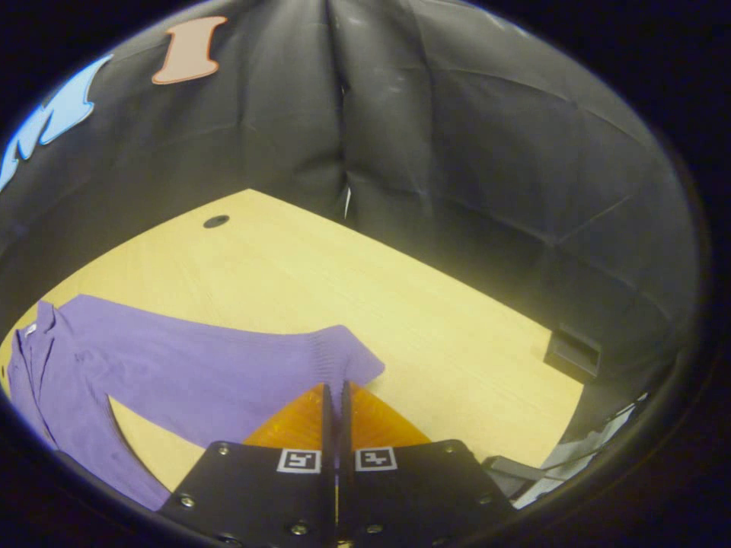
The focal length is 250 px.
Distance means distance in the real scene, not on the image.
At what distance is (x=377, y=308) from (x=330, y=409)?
13.3 cm

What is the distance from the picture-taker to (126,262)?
26.4cm

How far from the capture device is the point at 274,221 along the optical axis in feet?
1.20

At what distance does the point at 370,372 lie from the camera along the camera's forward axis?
162 mm

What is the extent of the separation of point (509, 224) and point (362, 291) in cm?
35.4

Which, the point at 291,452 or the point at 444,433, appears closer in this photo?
the point at 291,452

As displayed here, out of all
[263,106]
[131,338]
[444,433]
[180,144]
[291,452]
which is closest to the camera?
[291,452]

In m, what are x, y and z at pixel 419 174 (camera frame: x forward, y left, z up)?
(0.482, -0.121, 0.243)

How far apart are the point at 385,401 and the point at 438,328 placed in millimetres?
90

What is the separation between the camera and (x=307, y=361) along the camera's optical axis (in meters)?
0.16

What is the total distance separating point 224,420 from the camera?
116mm

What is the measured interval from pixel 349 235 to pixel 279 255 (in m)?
0.10

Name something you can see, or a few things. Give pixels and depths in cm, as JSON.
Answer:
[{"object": "sleeve", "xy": [228, 365], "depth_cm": 15.4}]

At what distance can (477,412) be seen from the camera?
0.14 m

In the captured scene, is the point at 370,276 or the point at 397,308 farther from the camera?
the point at 370,276

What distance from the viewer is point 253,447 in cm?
5.7

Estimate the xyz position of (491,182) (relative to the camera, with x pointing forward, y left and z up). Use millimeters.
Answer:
(393, -246, 197)

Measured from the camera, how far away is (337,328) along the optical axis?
194 mm
